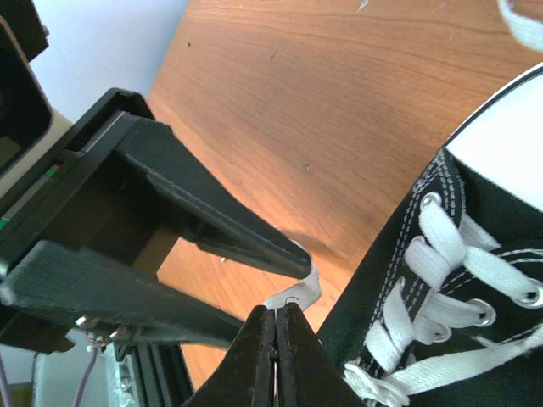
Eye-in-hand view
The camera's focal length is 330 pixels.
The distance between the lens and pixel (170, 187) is 117 mm.
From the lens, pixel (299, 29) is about 284 mm away.
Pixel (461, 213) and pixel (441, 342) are 47 mm apart.
